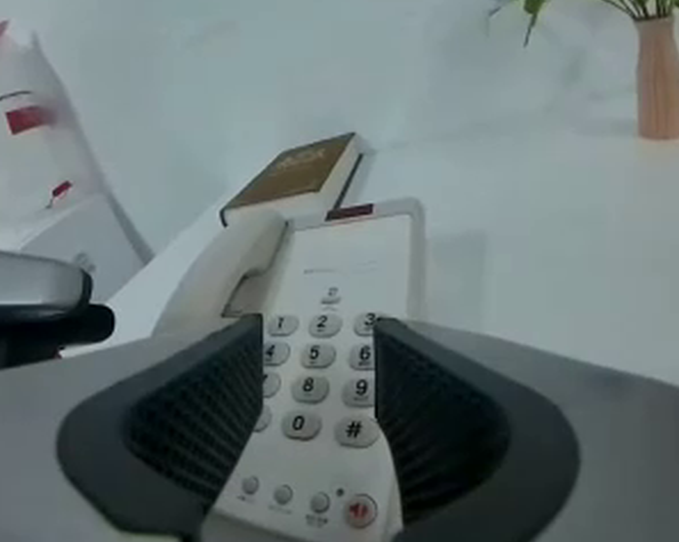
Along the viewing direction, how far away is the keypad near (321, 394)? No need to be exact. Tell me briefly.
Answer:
From the lens, the keypad near (321, 394) is about 0.18 meters away.
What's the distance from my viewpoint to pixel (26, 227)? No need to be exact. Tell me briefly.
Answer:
The z-distance from the camera to pixel (26, 227) is 0.67 meters.
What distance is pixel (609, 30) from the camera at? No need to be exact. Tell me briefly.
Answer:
Looking through the camera, pixel (609, 30) is about 0.35 meters away.
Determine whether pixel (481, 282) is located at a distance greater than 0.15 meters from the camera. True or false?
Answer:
True
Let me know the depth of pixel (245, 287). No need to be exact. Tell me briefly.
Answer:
Pixel (245, 287) has a depth from the camera of 0.24 meters.
